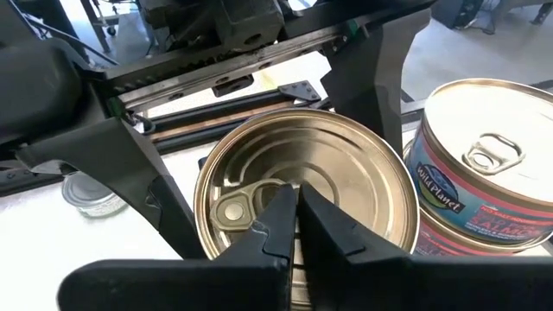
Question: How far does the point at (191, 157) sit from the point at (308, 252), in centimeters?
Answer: 31.9 cm

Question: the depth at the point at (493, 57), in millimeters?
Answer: 2082 mm

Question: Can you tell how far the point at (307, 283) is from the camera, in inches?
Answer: 3.7 in

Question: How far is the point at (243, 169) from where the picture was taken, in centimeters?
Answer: 11.5 cm

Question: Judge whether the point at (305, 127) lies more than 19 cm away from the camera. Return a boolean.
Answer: false

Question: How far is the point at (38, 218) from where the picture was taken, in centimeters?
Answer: 32.9 cm

